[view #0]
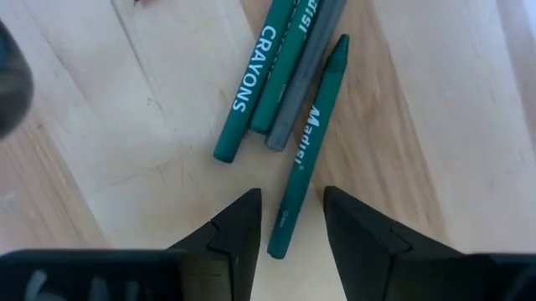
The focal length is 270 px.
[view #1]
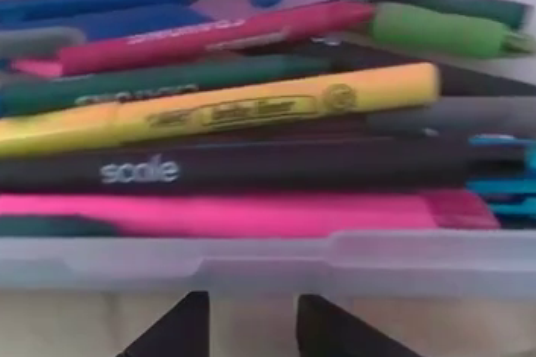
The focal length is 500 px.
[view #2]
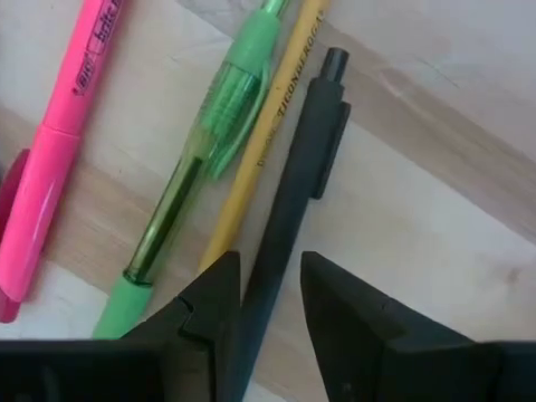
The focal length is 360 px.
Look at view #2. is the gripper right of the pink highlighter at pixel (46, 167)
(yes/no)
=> yes
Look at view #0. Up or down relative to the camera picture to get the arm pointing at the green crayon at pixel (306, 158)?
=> up
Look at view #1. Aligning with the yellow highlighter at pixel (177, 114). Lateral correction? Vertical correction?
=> left by 1.8 cm / up by 4.1 cm
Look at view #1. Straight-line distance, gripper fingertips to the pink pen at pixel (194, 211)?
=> around 2.6 cm
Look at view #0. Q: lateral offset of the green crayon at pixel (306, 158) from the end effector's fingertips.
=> right by 0.4 cm
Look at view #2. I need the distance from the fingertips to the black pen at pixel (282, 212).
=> around 1.6 cm
